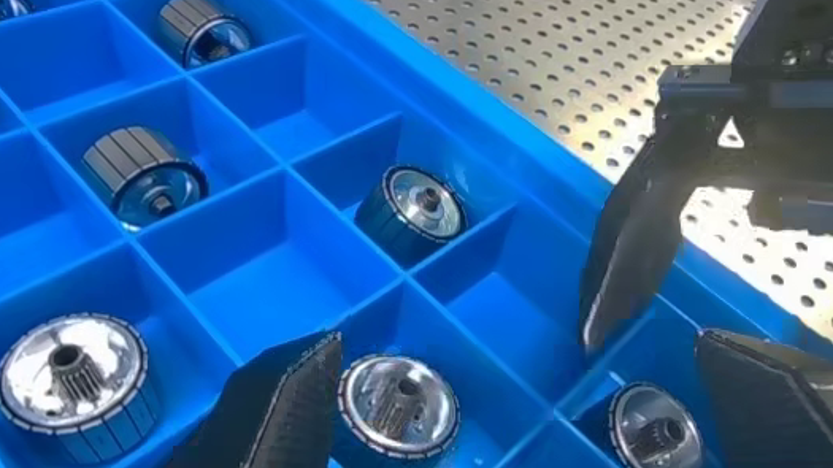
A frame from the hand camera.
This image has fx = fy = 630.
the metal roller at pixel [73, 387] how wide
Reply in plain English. I'd put it at 3.9 centimeters.
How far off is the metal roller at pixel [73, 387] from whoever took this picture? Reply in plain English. The depth is 15.1 centimeters.
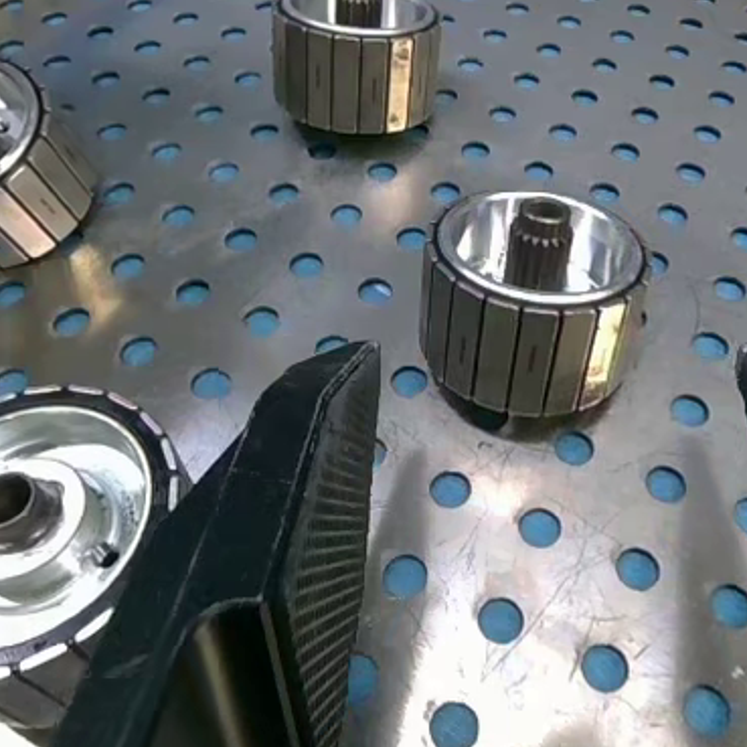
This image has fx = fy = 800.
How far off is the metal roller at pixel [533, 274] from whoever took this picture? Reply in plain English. The depth is 12.3 centimeters.
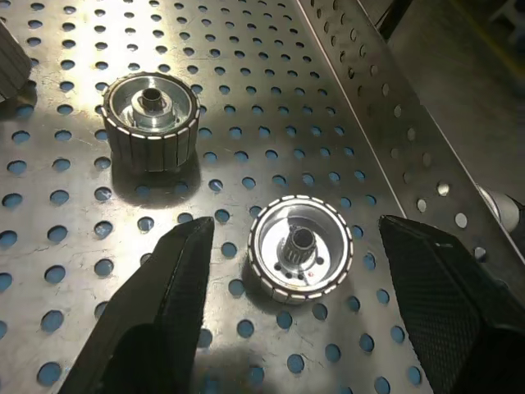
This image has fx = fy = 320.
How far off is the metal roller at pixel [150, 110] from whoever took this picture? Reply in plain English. The depth is 12.3 centimeters.
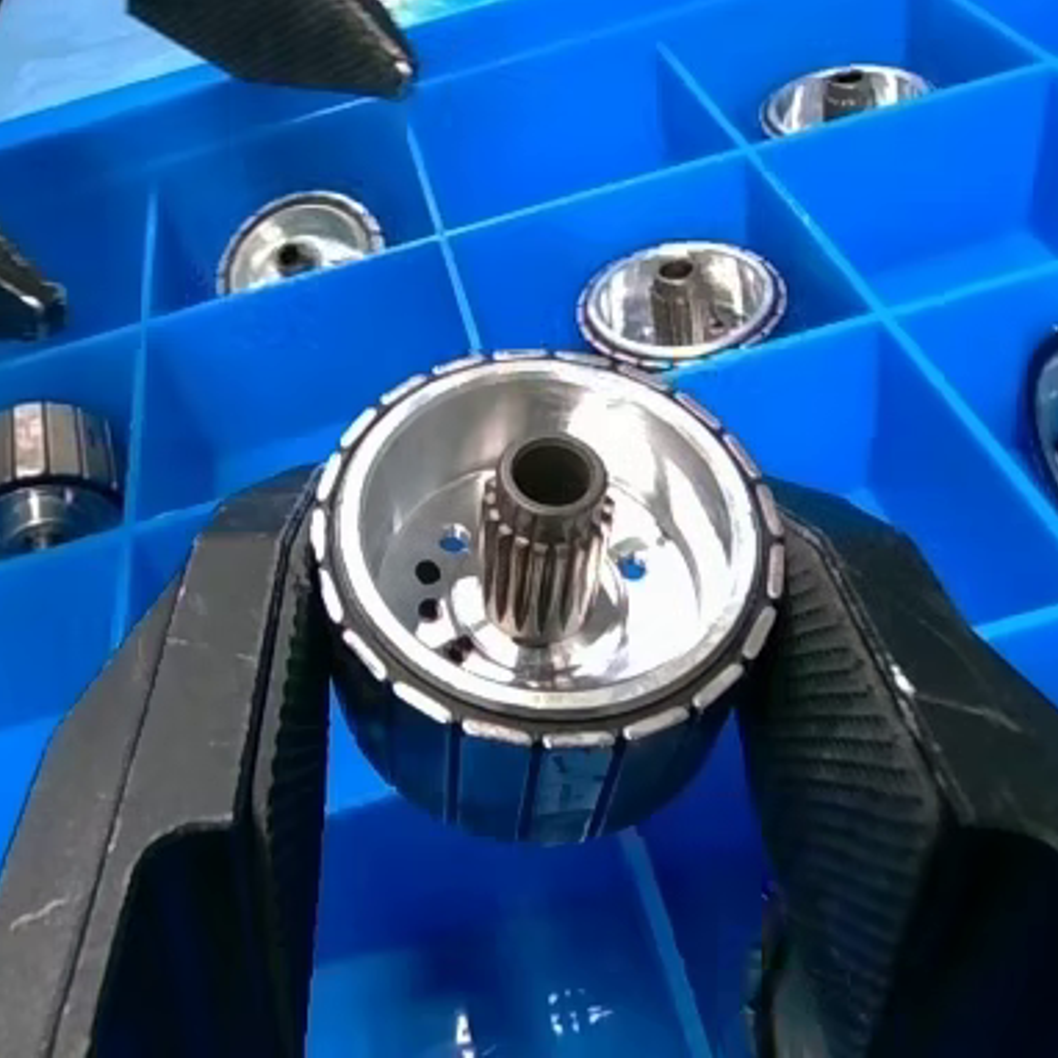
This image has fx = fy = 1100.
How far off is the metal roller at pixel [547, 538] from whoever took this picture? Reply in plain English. The depth is 7.6 centimeters.
